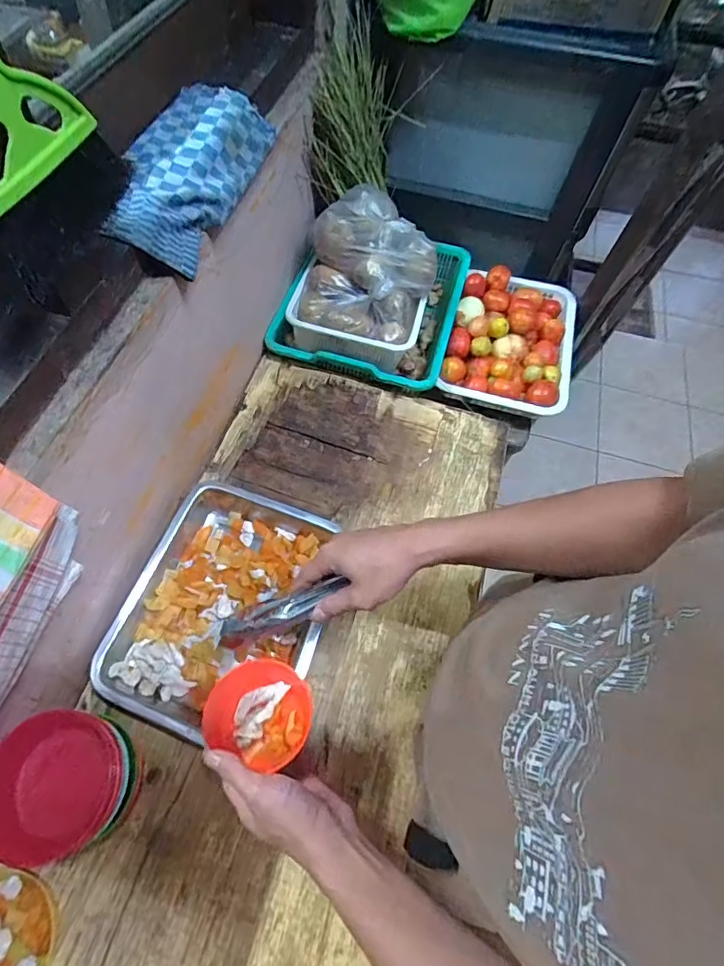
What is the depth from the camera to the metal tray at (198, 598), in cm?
67.8
